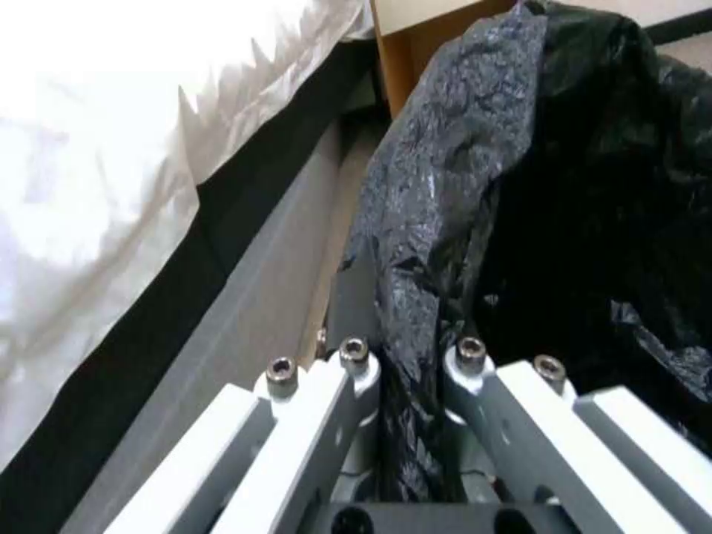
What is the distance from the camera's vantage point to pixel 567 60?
137 mm

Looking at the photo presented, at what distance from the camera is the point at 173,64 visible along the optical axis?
0.412m

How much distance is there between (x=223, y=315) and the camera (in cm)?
53.7

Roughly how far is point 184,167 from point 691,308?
45.3 centimetres

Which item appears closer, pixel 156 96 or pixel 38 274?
pixel 38 274

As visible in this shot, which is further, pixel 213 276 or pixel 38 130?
pixel 213 276

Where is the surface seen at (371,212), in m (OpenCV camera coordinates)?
(0.006, -0.015, 0.129)

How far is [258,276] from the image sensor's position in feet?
1.977

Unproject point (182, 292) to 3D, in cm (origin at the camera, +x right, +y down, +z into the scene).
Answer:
(-23.4, 2.6, 48.9)

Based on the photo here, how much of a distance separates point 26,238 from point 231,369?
0.289m

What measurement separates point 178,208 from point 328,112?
0.569 m

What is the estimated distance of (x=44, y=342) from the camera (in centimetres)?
31.3

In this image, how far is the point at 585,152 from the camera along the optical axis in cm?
16.1

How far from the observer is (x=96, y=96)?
332 mm

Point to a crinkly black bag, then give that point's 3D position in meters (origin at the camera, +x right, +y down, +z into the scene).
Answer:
[460, 170], at (0.033, -0.023, 0.113)

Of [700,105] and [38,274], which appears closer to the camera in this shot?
[700,105]

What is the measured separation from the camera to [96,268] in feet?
1.113
